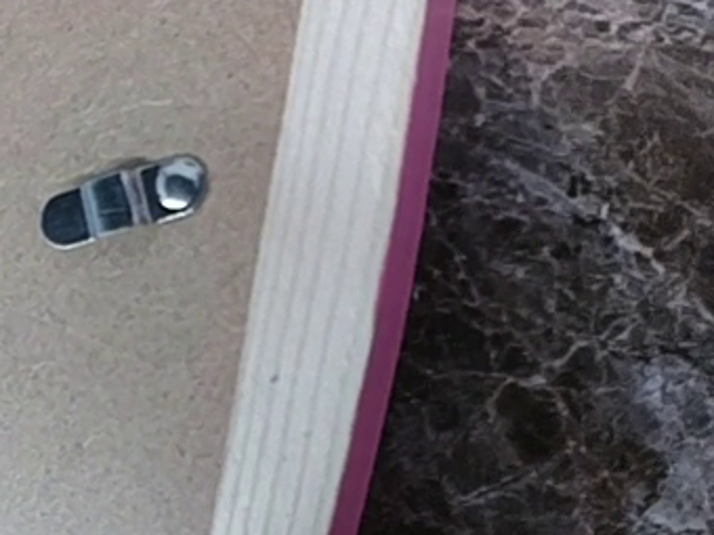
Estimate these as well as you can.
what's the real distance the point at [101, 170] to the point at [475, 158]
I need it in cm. About 5.3 cm.
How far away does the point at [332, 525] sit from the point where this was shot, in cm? About 8.2 cm.
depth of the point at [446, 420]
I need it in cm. About 9.4 cm.
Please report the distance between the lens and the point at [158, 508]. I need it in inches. About 3.8 in.
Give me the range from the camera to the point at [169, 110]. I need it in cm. About 9.7 cm.
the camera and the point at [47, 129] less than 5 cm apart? No.
